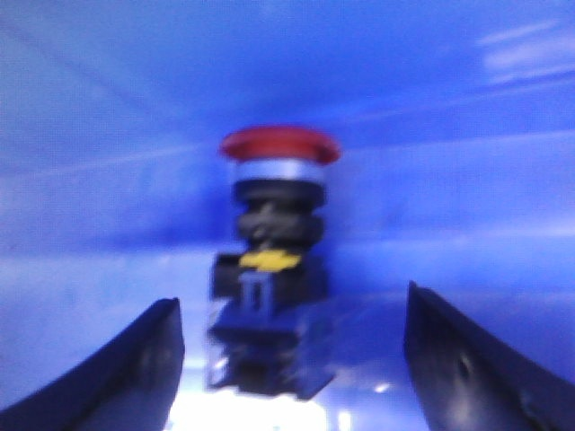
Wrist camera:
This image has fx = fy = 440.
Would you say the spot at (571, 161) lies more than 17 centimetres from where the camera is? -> No
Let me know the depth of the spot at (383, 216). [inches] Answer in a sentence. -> The spot at (383, 216) is at a depth of 5.9 inches.
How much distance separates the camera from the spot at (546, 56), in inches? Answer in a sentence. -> The depth of the spot at (546, 56) is 4.8 inches.
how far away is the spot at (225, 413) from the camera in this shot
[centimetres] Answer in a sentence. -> In this image, the depth of the spot at (225, 413) is roughly 15.8 centimetres.
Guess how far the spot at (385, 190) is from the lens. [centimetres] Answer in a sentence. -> Along the camera's viewing axis, the spot at (385, 190) is 14.9 centimetres out.
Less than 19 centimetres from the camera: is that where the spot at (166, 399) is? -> Yes
